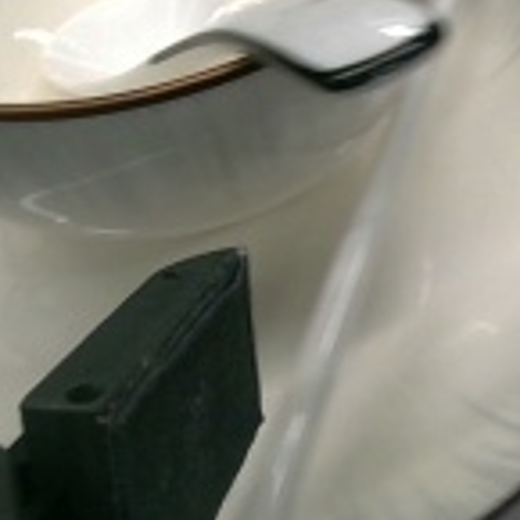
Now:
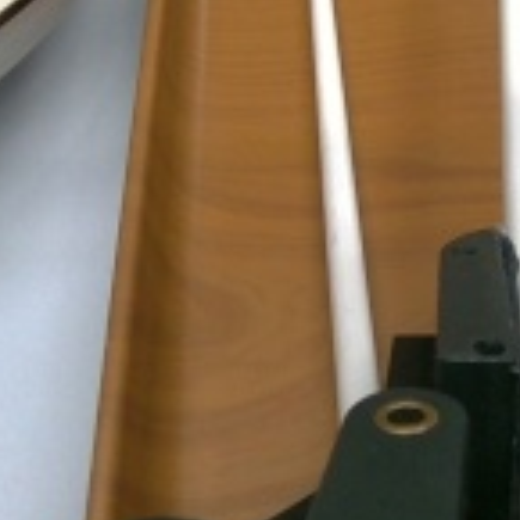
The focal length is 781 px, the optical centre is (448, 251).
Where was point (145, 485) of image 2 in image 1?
out of view
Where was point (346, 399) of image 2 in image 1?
out of view
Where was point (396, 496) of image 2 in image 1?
on the gripper
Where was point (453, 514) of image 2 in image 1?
on the gripper
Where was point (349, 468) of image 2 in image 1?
on the gripper
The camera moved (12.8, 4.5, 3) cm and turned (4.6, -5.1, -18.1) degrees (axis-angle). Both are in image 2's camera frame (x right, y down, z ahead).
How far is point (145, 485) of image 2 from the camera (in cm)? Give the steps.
Match in image 1: out of view, so can't triangulate
Depth ≈ 10.5 cm
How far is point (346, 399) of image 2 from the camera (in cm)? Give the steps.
Match in image 1: out of view, so can't triangulate
Depth ≈ 11.4 cm
